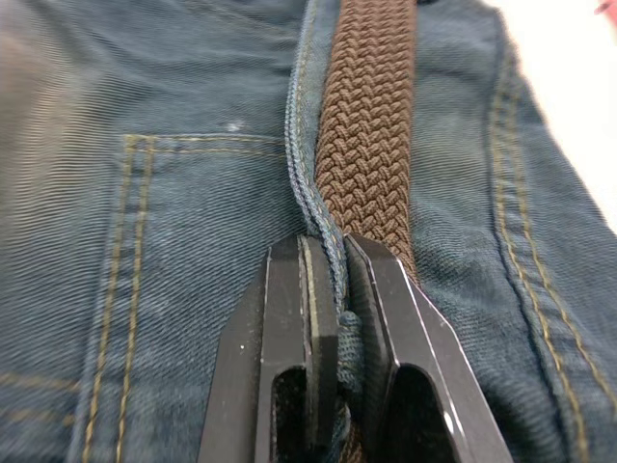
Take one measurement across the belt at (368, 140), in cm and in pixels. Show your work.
Actual size ≈ 2.7 cm
Opposite edges: (318, 141), (409, 140)
Apparent size = √((409 − 318)² + (141 − 140)²) = 91 px
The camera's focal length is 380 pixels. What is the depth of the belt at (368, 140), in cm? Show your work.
Distance from the camera = focal length × actual size ÷ apparent size = 380 × 2.7 ÷ 91 = 11.3 cm
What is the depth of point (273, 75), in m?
0.14
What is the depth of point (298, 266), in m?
0.07
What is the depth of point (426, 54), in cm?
15.5
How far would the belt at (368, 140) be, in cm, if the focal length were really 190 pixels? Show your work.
Distance from the camera = focal length × actual size ÷ apparent size = 190 × 2.7 ÷ 91 = 5.6 cm
